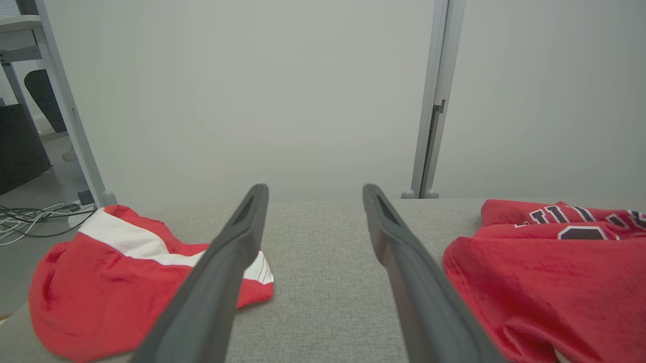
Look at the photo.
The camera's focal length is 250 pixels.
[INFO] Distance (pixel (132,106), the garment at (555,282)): 90 cm
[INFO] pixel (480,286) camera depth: 23 cm
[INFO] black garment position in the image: black garment not visible
